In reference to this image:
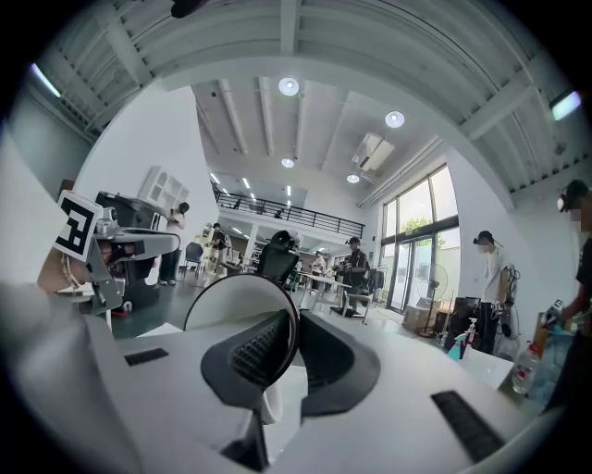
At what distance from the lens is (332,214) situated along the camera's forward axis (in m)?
6.699

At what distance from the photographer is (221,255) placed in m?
4.297

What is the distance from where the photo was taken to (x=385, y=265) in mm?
5189

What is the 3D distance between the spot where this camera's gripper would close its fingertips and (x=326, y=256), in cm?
729.2

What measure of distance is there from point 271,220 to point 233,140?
14.436 ft

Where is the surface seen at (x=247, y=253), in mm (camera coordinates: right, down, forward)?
(-2295, 546, 6304)

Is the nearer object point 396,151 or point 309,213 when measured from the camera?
point 396,151

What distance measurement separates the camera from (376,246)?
18.431ft

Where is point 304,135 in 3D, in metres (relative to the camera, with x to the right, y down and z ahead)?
(0.338, -4.377, 4.957)

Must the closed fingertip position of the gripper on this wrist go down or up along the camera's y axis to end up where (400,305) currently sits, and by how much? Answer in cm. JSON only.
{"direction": "down", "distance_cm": 211.2}

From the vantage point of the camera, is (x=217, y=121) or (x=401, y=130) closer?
(x=401, y=130)

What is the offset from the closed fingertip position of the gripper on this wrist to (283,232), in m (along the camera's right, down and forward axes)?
(-0.109, -0.130, 1.119)

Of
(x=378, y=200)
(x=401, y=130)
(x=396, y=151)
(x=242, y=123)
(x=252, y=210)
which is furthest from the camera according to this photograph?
(x=252, y=210)

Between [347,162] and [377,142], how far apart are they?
208.4 cm

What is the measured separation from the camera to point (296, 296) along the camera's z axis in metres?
3.785

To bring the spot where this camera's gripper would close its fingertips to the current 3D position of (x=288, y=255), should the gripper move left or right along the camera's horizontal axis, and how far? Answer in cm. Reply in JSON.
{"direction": "left", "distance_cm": 7.5}

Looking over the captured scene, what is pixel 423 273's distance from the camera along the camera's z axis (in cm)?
328.5

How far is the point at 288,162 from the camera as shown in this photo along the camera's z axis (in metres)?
5.246

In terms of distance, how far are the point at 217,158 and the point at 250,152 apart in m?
1.833

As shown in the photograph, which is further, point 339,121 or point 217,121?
point 217,121

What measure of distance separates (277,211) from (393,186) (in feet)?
17.232

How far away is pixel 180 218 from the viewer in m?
2.094

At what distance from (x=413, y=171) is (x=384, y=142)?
57.33 inches

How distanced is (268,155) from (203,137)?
3.657m

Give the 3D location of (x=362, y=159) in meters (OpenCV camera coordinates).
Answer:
(2.311, -2.889, 4.252)

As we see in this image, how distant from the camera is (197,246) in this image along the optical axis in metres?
3.087

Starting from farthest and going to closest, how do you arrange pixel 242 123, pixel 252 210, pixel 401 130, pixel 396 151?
pixel 252 210 → pixel 242 123 → pixel 396 151 → pixel 401 130
